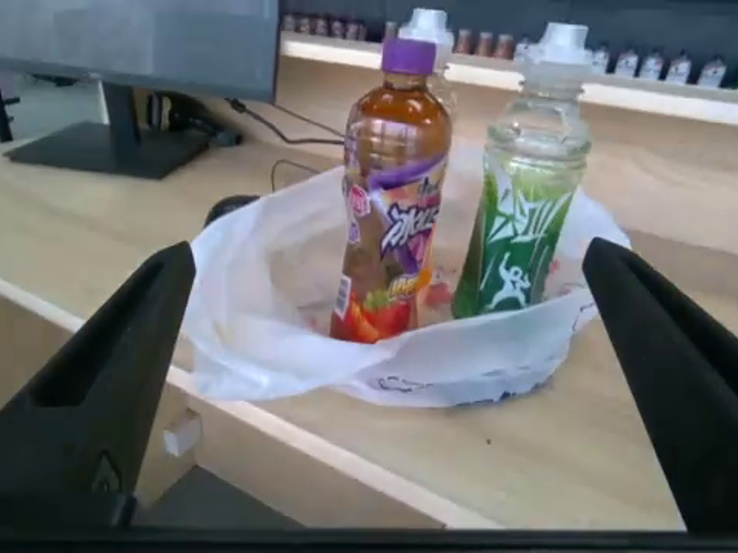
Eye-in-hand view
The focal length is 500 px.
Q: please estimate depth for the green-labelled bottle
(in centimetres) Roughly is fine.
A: 33 cm
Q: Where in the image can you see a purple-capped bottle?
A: (394, 185)
